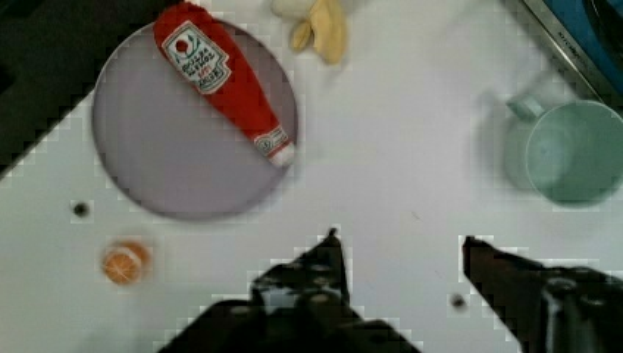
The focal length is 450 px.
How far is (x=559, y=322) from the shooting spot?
0.118 metres

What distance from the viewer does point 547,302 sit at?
12.2 cm

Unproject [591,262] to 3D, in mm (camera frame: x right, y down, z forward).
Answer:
(348, 117, 581)

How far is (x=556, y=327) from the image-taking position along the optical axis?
0.391ft

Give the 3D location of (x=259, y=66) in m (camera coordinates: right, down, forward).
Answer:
(-0.075, -0.132, 0.575)

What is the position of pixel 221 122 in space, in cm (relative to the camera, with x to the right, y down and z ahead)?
(-12.3, -6.1, 57.4)

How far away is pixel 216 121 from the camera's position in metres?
0.574

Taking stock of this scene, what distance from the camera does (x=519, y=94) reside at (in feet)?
1.924

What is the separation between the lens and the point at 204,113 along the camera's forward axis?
574mm

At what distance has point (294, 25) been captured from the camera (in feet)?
1.918

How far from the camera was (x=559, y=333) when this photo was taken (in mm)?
118

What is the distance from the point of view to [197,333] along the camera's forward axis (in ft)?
0.313
